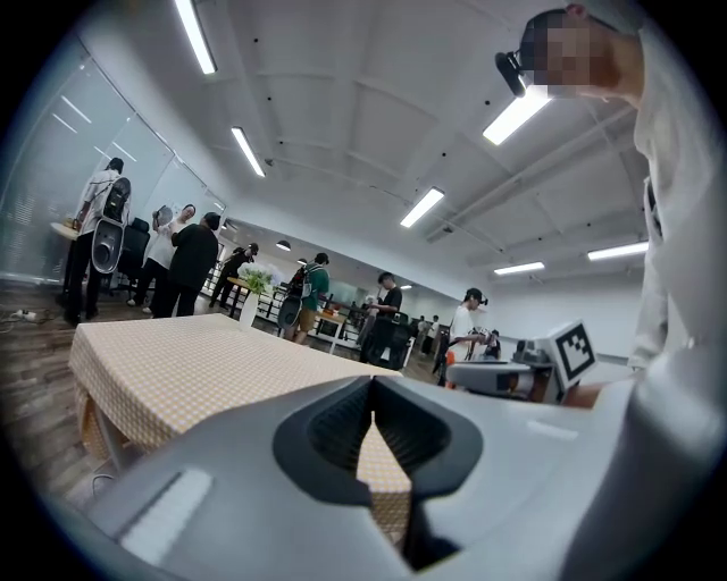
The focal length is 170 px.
(1) Straight-line distance, the spot at (320,162) to the spot at (436,173) in m?
Solution: 2.39
(2) Work out whether the spot at (247,168) or the spot at (436,173) is the more distant one.
Solution: spot at (247,168)
(3) the spot at (216,306) further than 7 m from cam
Solution: No
(4) checking depth order, the spot at (351,291) or the spot at (320,162) nearer the camera?
Solution: spot at (320,162)
